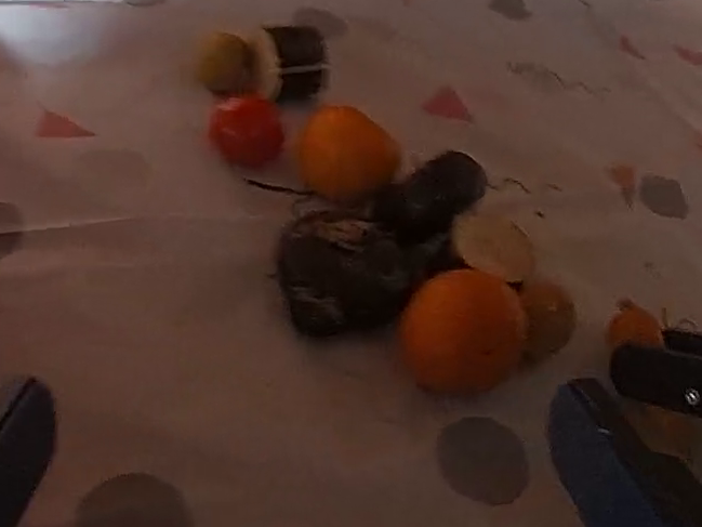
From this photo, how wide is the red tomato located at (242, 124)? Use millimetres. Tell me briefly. Best guess: 30mm.
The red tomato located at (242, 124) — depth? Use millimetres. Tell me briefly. Looks like 262mm.
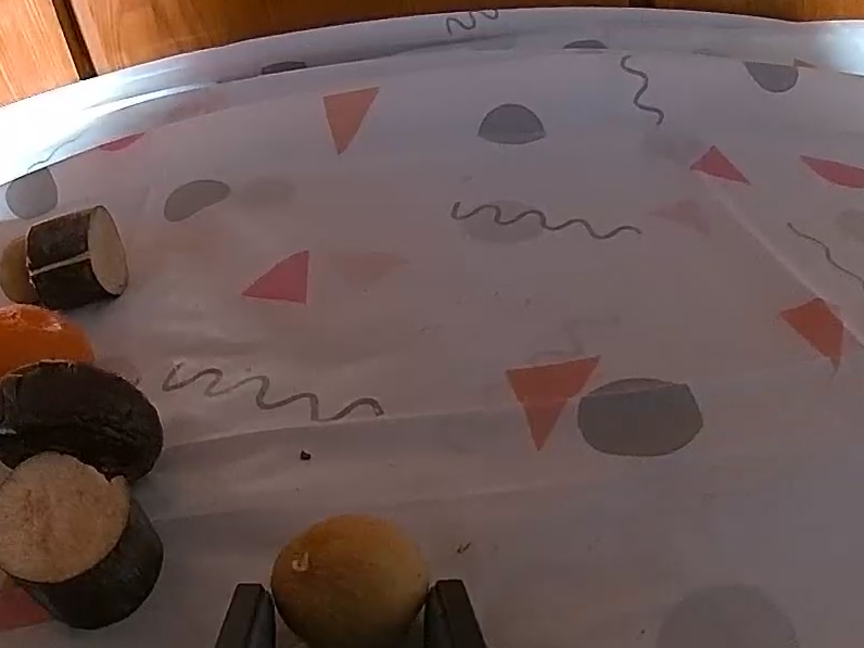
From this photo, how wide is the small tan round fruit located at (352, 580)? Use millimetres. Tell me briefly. Best guess: 26mm.
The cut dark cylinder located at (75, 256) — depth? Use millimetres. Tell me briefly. Looks like 212mm.
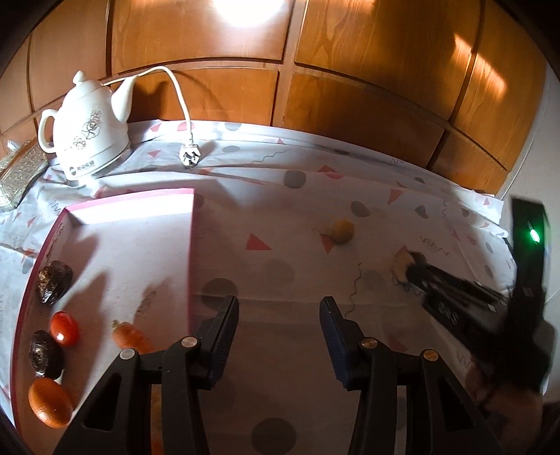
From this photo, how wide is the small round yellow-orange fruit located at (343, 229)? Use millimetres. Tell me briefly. Best guess: 25mm.
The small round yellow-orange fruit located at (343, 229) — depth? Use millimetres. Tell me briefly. Looks like 227mm.
